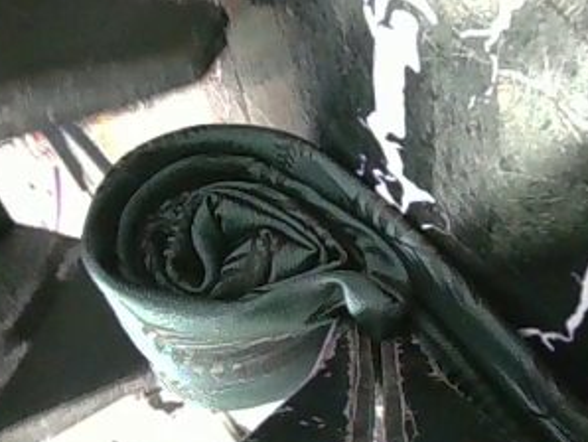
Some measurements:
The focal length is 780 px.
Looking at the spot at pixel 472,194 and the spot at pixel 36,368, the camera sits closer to the spot at pixel 472,194.
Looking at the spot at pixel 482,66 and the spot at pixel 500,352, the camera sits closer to the spot at pixel 482,66.
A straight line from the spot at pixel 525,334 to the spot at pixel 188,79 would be 6.3 cm long.
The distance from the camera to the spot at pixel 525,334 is 11.1 cm.
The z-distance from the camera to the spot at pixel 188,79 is 11.7 cm.
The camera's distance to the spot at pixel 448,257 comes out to 11.7 cm.
